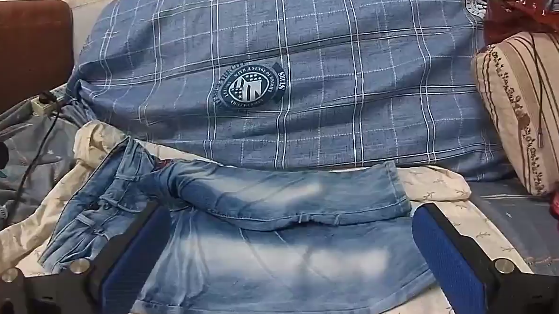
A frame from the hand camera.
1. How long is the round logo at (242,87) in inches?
Lengthwise, the round logo at (242,87) comes in at around 6.0 inches.
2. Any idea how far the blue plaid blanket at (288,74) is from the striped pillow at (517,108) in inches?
Straight-line distance, the blue plaid blanket at (288,74) to the striped pillow at (517,108): 18.5 inches.
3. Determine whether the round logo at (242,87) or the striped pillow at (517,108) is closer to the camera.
Measured from the camera, the closer of the round logo at (242,87) and the striped pillow at (517,108) is the striped pillow.
